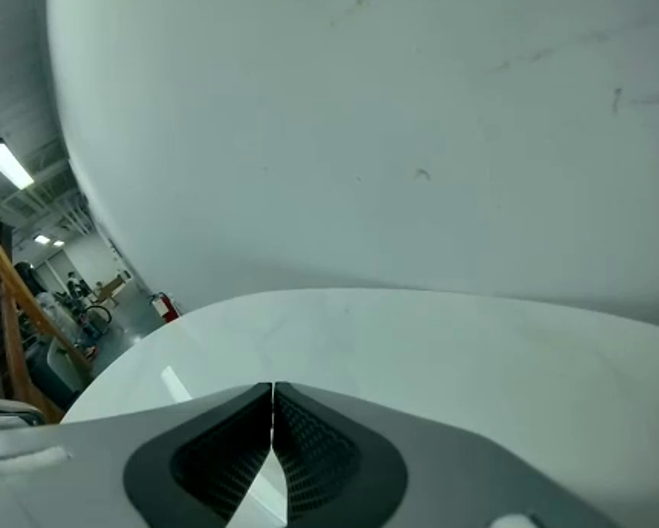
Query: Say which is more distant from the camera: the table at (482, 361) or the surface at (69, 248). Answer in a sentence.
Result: Seen from the camera, of the table at (482, 361) and the surface at (69, 248) the further one is the surface at (69, 248).
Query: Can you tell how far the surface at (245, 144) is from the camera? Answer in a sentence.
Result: From where the picture was taken, the surface at (245, 144) is about 266 millimetres away.
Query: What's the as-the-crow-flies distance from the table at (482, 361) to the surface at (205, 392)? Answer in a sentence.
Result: The actual distance between the table at (482, 361) and the surface at (205, 392) is close to 283 millimetres.
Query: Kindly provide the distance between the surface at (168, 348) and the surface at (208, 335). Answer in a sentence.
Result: Measured in 3D, the distance from the surface at (168, 348) to the surface at (208, 335) is 93 millimetres.
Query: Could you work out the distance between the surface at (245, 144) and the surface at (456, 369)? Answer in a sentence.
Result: Between the surface at (245, 144) and the surface at (456, 369), the distance is 330 millimetres.
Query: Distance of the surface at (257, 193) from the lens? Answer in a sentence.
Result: The surface at (257, 193) appears at a camera distance of 311 millimetres.
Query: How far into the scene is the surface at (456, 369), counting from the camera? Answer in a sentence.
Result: From the look of it, the surface at (456, 369) is 175 millimetres from the camera.
